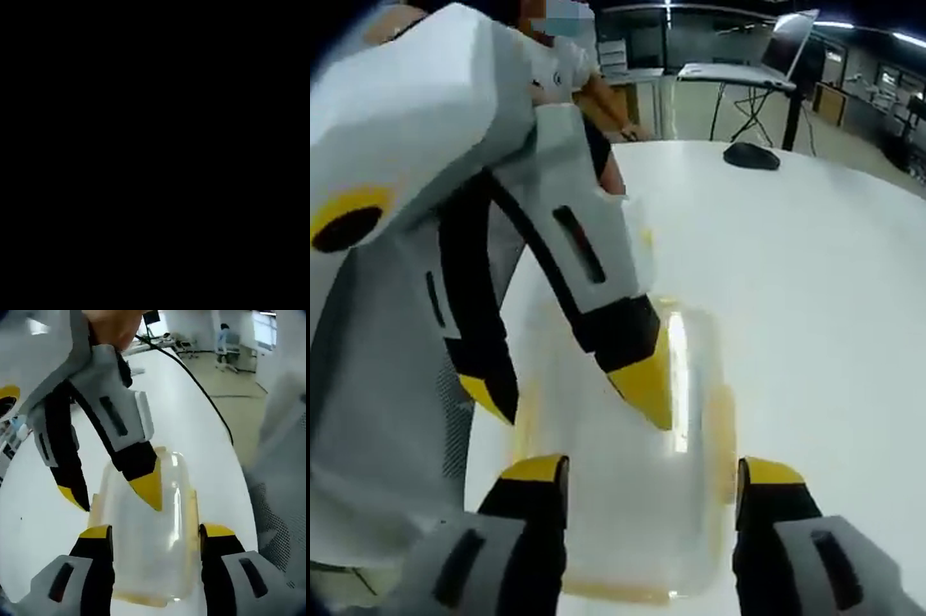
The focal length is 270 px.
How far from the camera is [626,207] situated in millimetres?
73

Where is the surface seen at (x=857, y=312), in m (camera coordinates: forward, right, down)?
(0.210, 0.259, 0.000)

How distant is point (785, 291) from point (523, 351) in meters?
0.269

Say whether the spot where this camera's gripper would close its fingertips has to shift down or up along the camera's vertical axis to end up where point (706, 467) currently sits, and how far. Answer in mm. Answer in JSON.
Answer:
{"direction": "down", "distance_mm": 55}

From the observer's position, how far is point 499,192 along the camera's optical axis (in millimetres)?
76

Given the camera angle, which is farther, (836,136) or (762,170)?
(836,136)

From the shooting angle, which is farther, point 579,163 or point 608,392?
point 608,392

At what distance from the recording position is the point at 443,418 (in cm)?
21.8

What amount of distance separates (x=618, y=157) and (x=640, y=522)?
52.7cm

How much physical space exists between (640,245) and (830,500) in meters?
0.242

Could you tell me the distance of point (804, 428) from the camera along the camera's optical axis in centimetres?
16.6

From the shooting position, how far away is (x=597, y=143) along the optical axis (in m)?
0.069

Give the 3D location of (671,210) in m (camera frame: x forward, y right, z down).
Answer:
(0.330, 0.066, -0.128)

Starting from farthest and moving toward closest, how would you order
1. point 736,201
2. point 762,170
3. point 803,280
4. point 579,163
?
point 762,170 > point 736,201 > point 803,280 > point 579,163

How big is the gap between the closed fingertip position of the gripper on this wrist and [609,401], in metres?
0.095

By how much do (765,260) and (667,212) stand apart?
13.7 centimetres

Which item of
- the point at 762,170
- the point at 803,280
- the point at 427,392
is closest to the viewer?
the point at 427,392

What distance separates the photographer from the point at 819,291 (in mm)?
232

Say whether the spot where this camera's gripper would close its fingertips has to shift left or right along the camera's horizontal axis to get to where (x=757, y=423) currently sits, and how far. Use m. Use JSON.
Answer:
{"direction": "right", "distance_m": 0.083}

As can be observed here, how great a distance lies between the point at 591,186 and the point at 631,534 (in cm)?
21.6

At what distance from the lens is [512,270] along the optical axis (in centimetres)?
34.6

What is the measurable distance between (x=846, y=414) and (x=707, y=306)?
6.76 inches

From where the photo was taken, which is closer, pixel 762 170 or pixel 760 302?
pixel 760 302

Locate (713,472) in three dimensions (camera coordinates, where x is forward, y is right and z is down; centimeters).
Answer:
(16.5, 6.9, 12.3)

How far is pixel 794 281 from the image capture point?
0.243 meters

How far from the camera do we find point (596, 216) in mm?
73

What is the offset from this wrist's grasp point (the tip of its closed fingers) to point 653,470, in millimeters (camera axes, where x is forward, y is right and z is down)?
(53, -1, 57)
